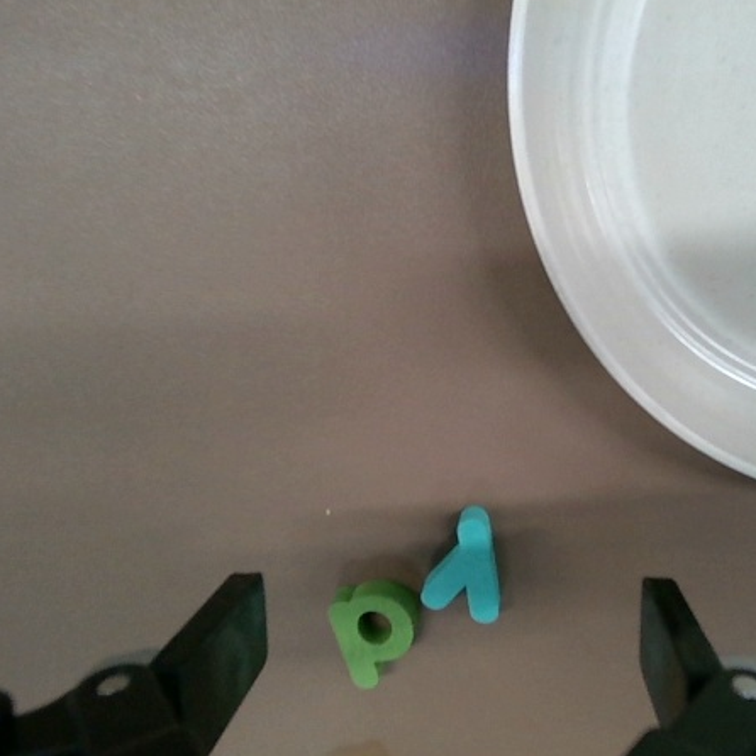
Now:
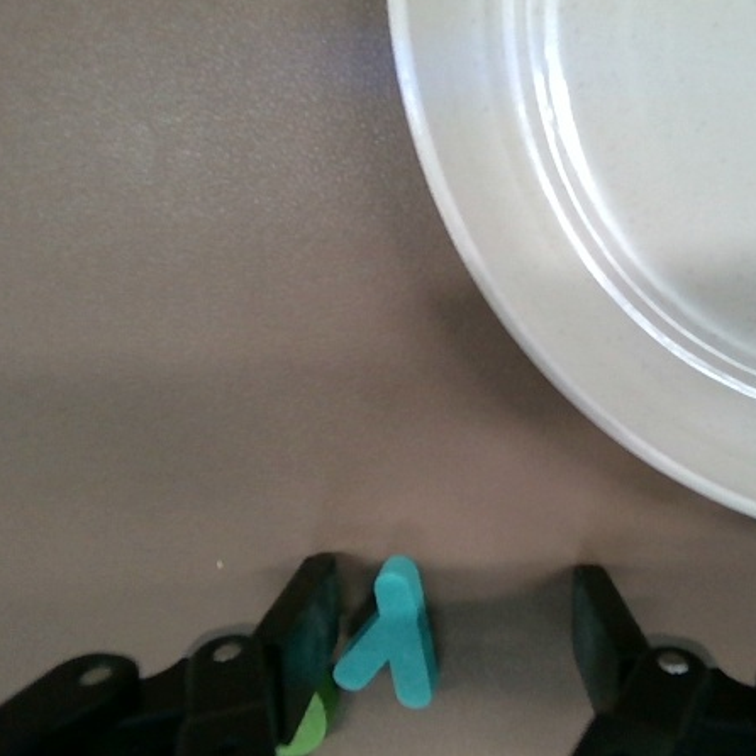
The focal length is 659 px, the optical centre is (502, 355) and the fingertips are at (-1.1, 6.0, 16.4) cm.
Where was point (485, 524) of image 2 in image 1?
[527, 473]
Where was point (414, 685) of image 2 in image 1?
[485, 605]
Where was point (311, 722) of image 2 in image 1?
[400, 633]
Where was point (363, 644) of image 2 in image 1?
[445, 574]
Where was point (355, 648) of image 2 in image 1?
[438, 576]
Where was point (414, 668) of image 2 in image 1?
[485, 592]
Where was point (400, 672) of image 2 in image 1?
[474, 595]
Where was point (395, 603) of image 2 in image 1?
[472, 540]
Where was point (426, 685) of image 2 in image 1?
[495, 606]
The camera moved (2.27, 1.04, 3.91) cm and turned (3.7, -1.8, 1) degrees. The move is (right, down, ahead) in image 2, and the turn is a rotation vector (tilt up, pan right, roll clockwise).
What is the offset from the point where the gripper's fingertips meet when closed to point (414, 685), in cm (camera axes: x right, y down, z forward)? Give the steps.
Match in image 1: (485, 605)
Lens distortion: small
Without the rotation = (485, 605) rotated by (-3.7, 1.8, -1) degrees = (510, 655)
Disparity in x = 510 − 414 = 96 px
Pixels from centre = 510 − 502 = 8 px
Depth = (focal length × move right − pixels from centre × move ahead) / disparity = (659 × 2.27 − 8 × 3.91) / 96 = (1495.93 − 31.28) / 96 = 1464.65 / 96 = 15.3 cm
Right of the camera = (x − centre x) × depth / focal length = (414 − 502) × 15.3 / 659 = -2.0 cm
Down from the camera = (y − centre y) × depth / focal length = (685 − 355) × 15.3 / 659 = 7.7 cm
From the fingertips = (right, down, depth) − fingertips = (-2.0, 7.7, 15.3) − (-1.1, 6.0, 16.4) = (-0.9, 1.7, -1.1) cm
Between the fingers? maybe
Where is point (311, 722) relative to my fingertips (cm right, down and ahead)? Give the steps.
Match in image 1: (400, 633)
Lens distortion: small
Without the rotation = (400, 633) rotated by (-3.7, 1.8, -1) degrees = (424, 685)
Disparity in x = 424 − 311 = 113 px
Pixels from centre = 424 − 502 = -78 px
Depth = (focal length × move right − pixels from centre × move ahead) / disparity = (659 × 2.27 − (-78) × 3.91) / 113 = (1495.93 − (-304.98)) / 113 = 1800.91 / 113 = 15.9 cm
Right of the camera ≈ -4.7 cm
Down from the camera ≈ 9.0 cm
From the fingertips = (right, down, depth) − fingertips = (-4.7, 9.0, 15.9) − (-1.1, 6.0, 16.4) = (-3.6, 3.0, -0.5) cm
Between the fingers? no
